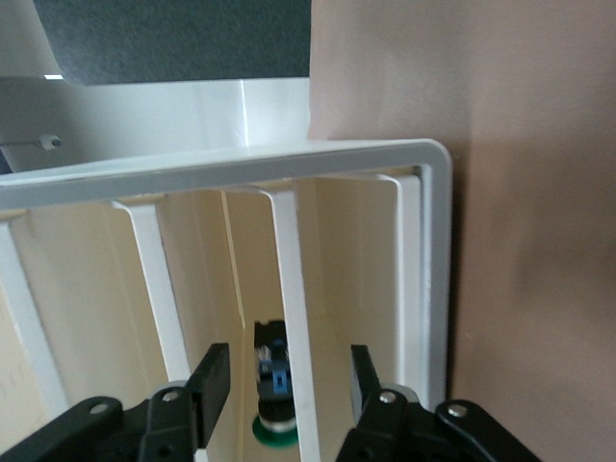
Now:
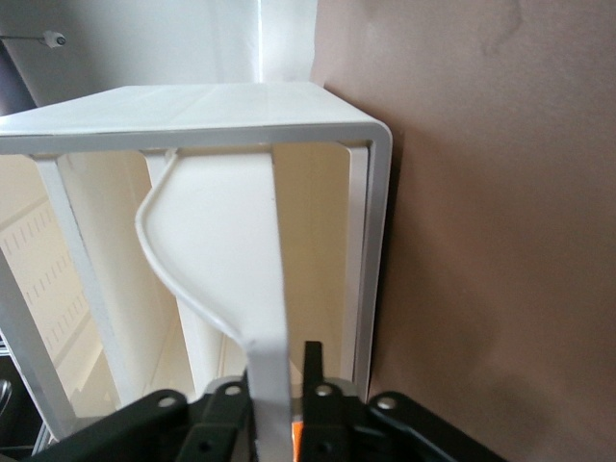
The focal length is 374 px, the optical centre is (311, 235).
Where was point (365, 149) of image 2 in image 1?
[415, 178]
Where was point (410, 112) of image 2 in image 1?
[473, 121]
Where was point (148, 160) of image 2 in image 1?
[133, 214]
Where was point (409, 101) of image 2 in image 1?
[469, 110]
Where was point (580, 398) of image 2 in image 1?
out of view
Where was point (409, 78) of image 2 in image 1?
[464, 83]
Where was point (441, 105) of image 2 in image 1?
[540, 90]
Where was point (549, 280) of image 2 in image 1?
out of view
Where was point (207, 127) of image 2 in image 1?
[211, 162]
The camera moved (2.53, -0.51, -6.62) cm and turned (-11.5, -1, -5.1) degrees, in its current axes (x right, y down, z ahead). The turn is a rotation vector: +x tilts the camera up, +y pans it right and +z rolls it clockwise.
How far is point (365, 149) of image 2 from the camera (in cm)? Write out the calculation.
Match in image 1: (415, 178)
Lens distortion: small
With the camera's turn undone = (415, 178) rotated by (11.5, 1, 5.1) degrees = (436, 108)
Parallax in x = 436 − 365 = 71 px
Pixels from centre = 436 − 311 = 125 px
Depth = (focal length × move right − pixels from centre × move ahead) / parallax = (374 × 2.53 − 125 × (-6.62)) / 71 = (946.22 − (-827.5)) / 71 = 1773.72 / 71 = 25.0 cm
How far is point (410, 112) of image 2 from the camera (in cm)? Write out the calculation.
Match in image 1: (473, 121)
Lens distortion: small
With the camera's turn undone = (473, 121) rotated by (11.5, 1, 5.1) degrees = (509, 48)
Parallax in x = 509 − 410 = 99 px
Pixels from centre = 509 − 311 = 198 px
Depth = (focal length × move right − pixels from centre × move ahead) / parallax = (374 × 2.53 − 198 × (-6.62)) / 99 = (946.22 − (-1310.76)) / 99 = 2256.98 / 99 = 22.8 cm
